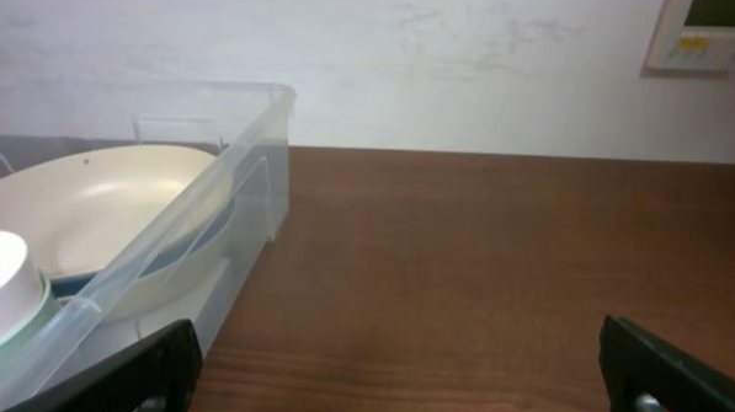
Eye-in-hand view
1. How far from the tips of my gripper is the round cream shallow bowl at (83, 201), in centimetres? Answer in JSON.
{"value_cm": 41.2}
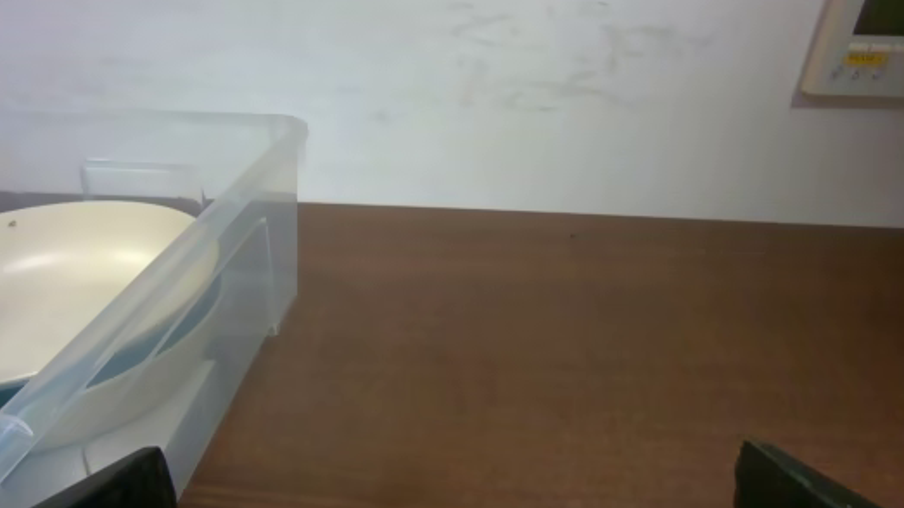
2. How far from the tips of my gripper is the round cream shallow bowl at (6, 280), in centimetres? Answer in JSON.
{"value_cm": 41.2}
